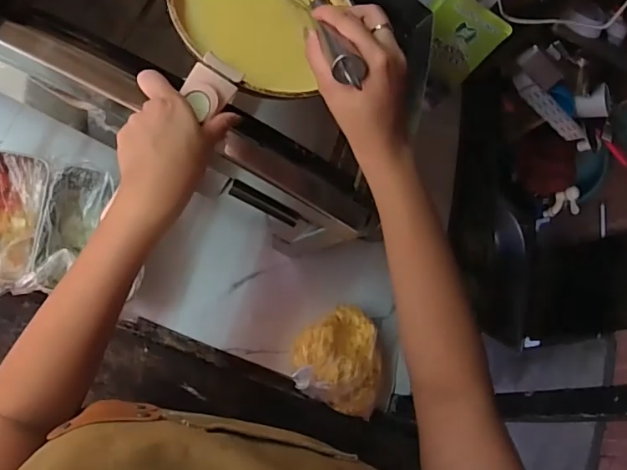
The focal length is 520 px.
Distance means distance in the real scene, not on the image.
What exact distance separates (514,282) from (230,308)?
1.14 meters

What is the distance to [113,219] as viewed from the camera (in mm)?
338

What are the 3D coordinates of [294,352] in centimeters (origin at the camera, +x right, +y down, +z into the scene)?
(-1.8, 13.4, 58.5)

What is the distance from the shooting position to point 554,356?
4.151ft

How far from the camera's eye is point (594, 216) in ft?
4.33

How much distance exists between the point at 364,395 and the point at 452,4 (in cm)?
51.3

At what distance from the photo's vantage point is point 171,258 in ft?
1.82

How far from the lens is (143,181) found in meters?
0.35

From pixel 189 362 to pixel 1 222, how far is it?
0.26 m

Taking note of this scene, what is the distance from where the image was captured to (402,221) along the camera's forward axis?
39.7cm

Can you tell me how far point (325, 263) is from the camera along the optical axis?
0.63 metres

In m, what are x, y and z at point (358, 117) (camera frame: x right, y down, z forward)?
(0.036, -0.086, 0.379)

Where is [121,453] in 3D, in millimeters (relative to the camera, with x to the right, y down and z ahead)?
(-87, 107, 220)

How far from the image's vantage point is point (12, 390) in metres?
0.30

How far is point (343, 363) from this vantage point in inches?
22.67
